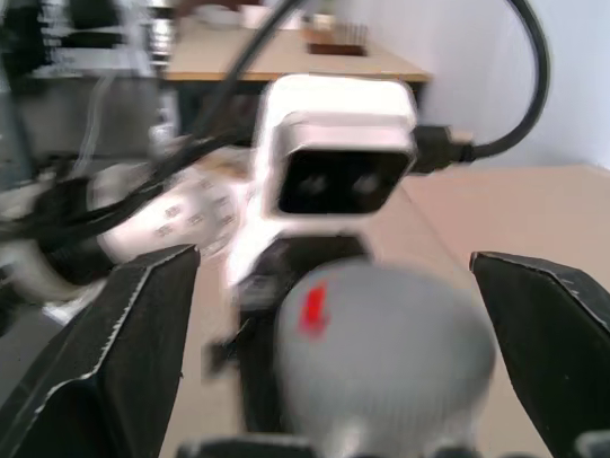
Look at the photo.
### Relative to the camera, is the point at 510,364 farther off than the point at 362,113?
no

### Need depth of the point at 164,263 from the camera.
8.0 cm

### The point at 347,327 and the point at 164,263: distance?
4.3 cm

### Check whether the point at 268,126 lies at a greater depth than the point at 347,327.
yes

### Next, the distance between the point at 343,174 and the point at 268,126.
2.8 cm

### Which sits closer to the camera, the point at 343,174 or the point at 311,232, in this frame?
the point at 343,174

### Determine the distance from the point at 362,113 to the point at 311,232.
5.3 cm

